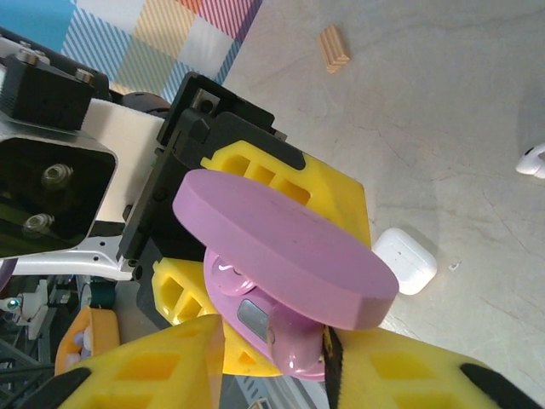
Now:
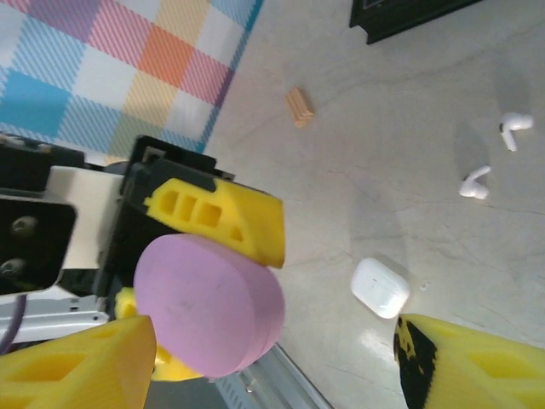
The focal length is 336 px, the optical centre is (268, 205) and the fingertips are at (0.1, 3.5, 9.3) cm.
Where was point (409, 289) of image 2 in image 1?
[436, 267]
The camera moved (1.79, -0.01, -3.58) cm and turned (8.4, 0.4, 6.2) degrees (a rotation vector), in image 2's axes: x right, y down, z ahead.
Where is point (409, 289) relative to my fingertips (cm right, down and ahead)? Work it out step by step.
Match in image 1: (436, 267)
Lens distortion: small
With the camera's turn undone = (436, 267) rotated by (-8.4, -0.4, -6.2) degrees = (447, 300)
Shift in x = 447 - 409 = 38 px
Pixels from centre = 447 - 268 = 179 px
Depth = (focal length · move right - pixels from centre · move ahead) / shift = (336 · 1.79 - 179 · (-3.58)) / 38 = (601.44 - (-640.82)) / 38 = 1242.26 / 38 = 32.7 cm
Right of the camera = (x - centre x) · depth / focal length = (409 - 268) · 32.7 / 336 = 13.7 cm
Down from the camera = (y - centre y) · depth / focal length = (289 - 205) · 32.7 / 336 = 8.2 cm
Offset = (right, down, depth) - fingertips = (13.7, 8.2, 32.7) - (0.1, 3.5, 9.3) = (13.6, 4.7, 23.4) cm
If I closed now, would that point be between the fingertips? no
